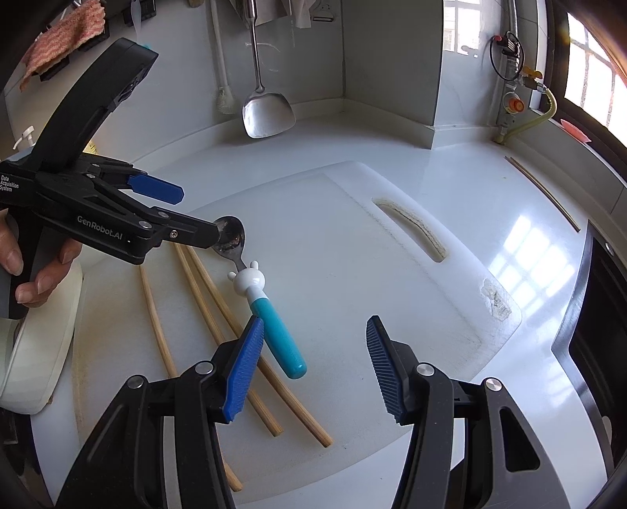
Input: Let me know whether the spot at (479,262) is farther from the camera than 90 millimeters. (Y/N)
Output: Y.
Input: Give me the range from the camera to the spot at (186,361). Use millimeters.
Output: Its depth is about 140 millimeters.
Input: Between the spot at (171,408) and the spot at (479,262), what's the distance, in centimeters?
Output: approx 24 centimeters
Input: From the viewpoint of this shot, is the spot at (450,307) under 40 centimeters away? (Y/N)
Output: Y.
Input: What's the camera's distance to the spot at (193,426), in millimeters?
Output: 49 millimeters, roughly.
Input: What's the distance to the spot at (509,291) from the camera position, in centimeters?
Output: I'd say 17 centimeters.
